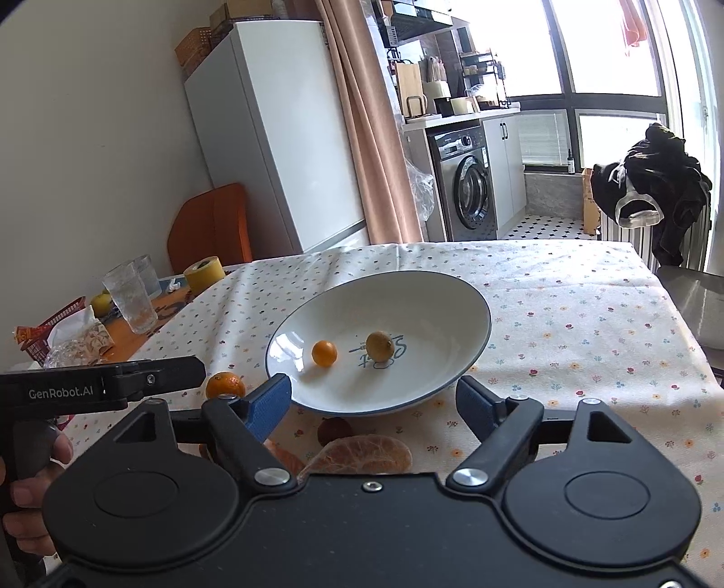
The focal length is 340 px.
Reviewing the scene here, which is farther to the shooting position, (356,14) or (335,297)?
(356,14)

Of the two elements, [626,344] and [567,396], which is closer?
[567,396]

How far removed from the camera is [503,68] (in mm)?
2069

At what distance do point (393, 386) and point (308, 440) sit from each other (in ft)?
0.271

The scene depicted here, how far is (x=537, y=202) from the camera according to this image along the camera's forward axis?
8.114 ft

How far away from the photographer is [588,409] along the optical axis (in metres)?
0.077

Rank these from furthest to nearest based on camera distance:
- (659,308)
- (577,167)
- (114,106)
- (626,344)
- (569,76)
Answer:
(577,167) → (569,76) → (114,106) → (659,308) → (626,344)

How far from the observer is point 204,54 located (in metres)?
0.923

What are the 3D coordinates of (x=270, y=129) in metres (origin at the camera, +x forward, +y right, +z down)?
(0.946, -0.325, -0.541)

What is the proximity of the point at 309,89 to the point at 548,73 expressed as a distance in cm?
210.3

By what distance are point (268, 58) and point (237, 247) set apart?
2.208ft

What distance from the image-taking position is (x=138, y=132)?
101.9 cm

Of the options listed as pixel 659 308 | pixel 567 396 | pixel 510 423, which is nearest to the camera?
pixel 510 423

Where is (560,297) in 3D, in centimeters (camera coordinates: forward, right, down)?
(32.4, 20.3, -0.1)

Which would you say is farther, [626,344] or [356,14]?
[356,14]

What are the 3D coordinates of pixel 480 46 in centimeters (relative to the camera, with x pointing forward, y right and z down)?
(213.8, 90.7, -211.8)

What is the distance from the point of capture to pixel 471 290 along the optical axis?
0.313m

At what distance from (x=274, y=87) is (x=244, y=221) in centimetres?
48.4

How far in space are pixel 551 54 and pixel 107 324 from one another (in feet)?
9.958

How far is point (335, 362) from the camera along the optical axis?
321mm

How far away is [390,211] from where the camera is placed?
1312 mm

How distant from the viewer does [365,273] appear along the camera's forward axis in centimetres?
49.8

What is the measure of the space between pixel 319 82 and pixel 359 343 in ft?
3.610
